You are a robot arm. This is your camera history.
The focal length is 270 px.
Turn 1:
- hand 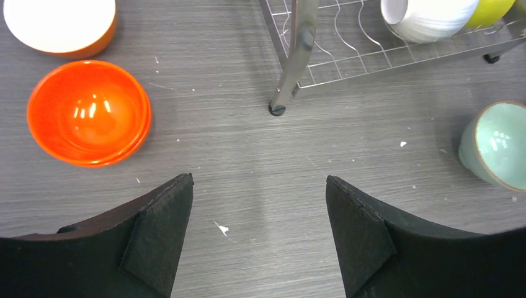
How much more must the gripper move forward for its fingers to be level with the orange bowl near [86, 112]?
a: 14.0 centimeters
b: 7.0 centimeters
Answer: a
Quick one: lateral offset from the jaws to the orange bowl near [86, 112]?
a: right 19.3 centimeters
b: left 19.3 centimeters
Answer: b
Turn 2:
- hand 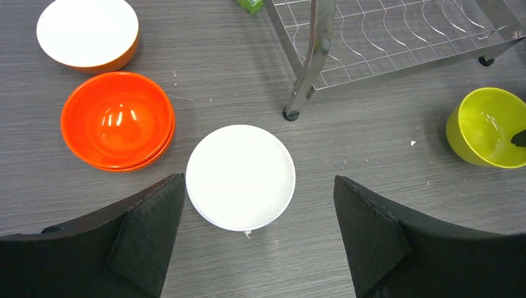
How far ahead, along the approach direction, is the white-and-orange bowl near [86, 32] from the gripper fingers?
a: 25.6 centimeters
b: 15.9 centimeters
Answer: a
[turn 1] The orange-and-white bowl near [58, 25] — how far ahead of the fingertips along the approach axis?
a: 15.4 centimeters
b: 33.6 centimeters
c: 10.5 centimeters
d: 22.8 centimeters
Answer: d
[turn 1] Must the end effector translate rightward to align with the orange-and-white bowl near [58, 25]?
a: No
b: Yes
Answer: a
